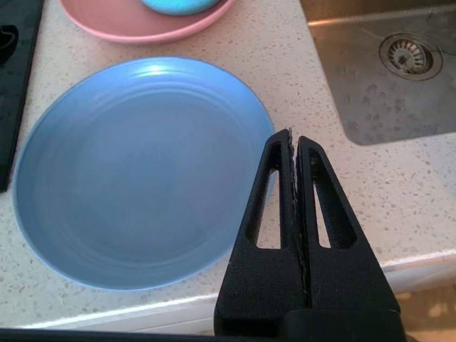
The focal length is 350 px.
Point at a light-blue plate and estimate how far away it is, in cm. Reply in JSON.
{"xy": [138, 160], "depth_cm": 30.1}
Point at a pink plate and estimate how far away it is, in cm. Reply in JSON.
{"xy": [102, 5], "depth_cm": 39.2}
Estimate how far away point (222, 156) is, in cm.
29.8
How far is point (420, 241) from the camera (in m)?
0.270
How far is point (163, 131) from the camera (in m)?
0.312
